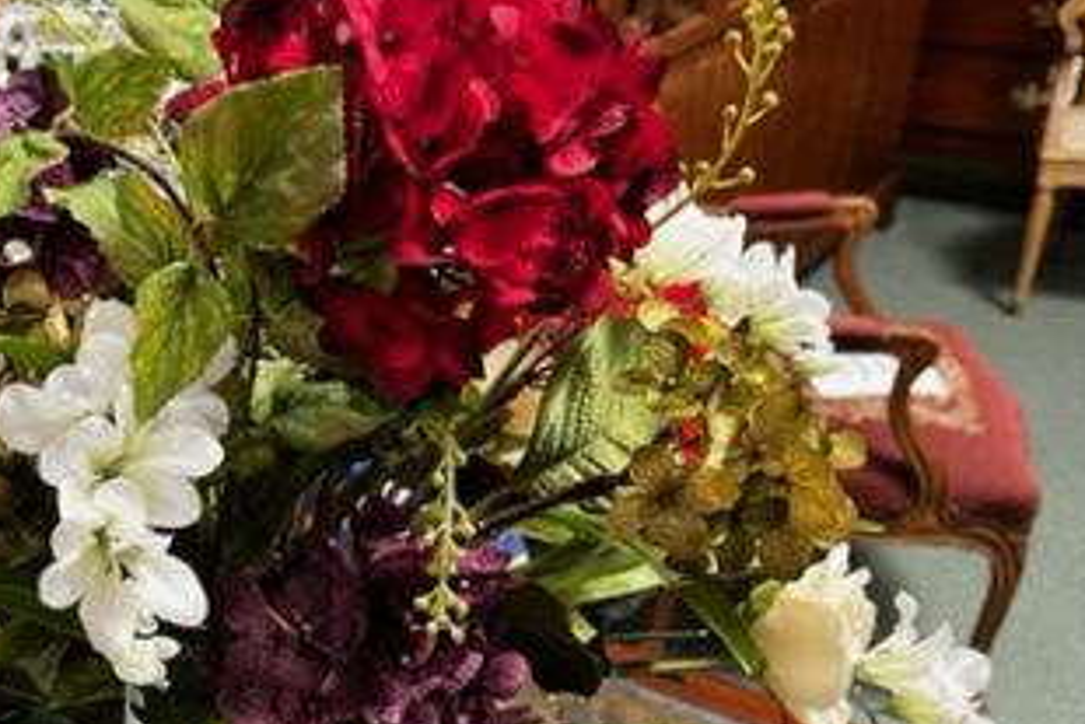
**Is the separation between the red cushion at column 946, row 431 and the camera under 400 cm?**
yes

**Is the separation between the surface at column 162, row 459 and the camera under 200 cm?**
yes

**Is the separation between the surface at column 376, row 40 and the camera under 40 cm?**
no

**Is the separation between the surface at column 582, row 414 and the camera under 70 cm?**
no

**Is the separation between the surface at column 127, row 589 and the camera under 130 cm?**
yes

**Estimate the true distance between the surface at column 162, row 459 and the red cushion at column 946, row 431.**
Roughly 59.7 in.

